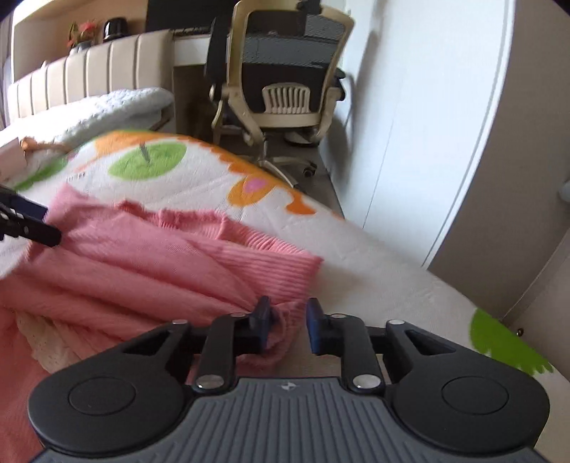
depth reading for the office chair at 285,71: 849 millimeters
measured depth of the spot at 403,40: 559 millimeters
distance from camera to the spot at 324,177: 1408 millimeters
